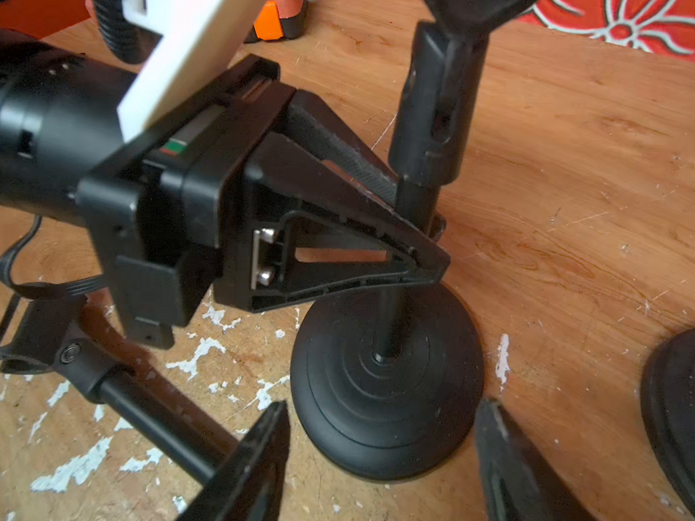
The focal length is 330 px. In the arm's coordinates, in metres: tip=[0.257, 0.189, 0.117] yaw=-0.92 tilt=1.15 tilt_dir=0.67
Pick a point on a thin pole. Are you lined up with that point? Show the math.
Thin pole: pixel (391, 323)
Spot straight below the gripper: (392, 464)
Gap right in the picture ≈ 0.000 m
Gap up in the picture ≈ 0.053 m
Picture right, in the arm's axes = (cos(yaw), sin(yaw)) = (cos(-0.92), sin(-0.92)) = (0.606, -0.796)
Picture up, in the arm's axes = (-sin(yaw), cos(yaw)) = (0.796, 0.606)
Move = gap right * picture right + gap up * picture up = 0.000 * (0.606, -0.796) + 0.053 * (0.796, 0.606) = (0.042, 0.032) m
Target = tip + move = (0.257, 0.189) + (0.042, 0.032) = (0.299, 0.221) m
Length of the move = sqrt(0.042^2 + 0.032^2) = 0.053 m
Lined up (within 0.02 m)? 0.053 >= 0.02, so no
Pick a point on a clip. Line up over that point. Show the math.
Clip: pixel (89, 364)
Spot straight below the gripper: (392, 464)
Gap right in the picture ≈ -0.174 m
Gap up in the picture ≈ 0.042 m
Picture right, in the arm's axes = (cos(yaw), sin(yaw)) = (cos(-0.92), sin(-0.92)) = (0.606, -0.796)
Picture up, in the arm's axes = (-sin(yaw), cos(yaw)) = (0.796, 0.606)
Move = gap right * picture right + gap up * picture up = -0.174 * (0.606, -0.796) + 0.042 * (0.796, 0.606) = (-0.072, 0.164) m
Target = tip + move = (0.257, 0.189) + (-0.072, 0.164) = (0.185, 0.353) m
Length of the move = sqrt((-0.072)^2 + 0.164^2) = 0.179 m
Already lined up (within 0.02 m)? 0.179 >= 0.02, so no
